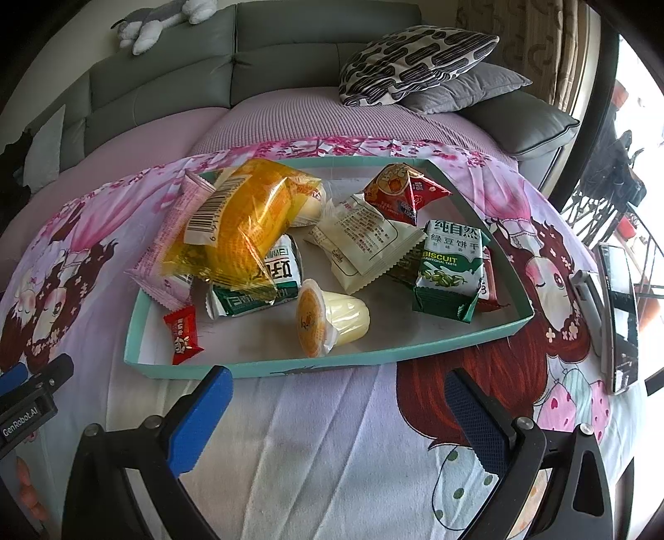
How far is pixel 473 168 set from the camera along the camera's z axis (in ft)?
1.104

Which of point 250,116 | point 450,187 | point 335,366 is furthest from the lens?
point 250,116

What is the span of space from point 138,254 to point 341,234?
219 mm

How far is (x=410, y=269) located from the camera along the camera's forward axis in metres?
0.174

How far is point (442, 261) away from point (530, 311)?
8.6 centimetres

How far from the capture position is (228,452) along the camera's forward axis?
4.78 inches

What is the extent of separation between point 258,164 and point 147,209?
0.763ft

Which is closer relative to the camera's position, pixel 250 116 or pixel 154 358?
pixel 154 358

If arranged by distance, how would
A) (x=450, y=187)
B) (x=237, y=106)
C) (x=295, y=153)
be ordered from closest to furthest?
(x=450, y=187) < (x=295, y=153) < (x=237, y=106)

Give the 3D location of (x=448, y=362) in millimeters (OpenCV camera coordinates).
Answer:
(77, 47, 159)

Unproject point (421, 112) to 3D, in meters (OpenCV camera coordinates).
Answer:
(0.197, -0.420, 0.459)

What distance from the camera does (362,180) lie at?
0.281 m

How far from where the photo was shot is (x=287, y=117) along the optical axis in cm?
42.8

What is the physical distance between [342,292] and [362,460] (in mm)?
115

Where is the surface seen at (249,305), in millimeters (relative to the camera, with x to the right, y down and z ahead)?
(-60, 8, 169)

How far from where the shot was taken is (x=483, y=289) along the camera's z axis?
0.163 m

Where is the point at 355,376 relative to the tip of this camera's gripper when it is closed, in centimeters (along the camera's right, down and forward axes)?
(1.1, 1.6, 2.5)

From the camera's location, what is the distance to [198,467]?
4.42 inches

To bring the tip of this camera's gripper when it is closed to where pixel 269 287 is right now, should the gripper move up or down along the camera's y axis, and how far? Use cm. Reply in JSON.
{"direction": "up", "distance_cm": 4.0}

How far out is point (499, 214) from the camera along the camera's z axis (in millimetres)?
260

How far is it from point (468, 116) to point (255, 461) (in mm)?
811

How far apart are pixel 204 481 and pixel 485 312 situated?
227mm

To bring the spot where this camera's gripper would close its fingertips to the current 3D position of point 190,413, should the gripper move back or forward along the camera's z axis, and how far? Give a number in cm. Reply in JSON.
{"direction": "back", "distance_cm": 6.0}

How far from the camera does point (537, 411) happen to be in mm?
131

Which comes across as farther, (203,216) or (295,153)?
(295,153)

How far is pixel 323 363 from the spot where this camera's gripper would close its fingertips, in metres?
0.011

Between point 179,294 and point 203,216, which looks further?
point 179,294
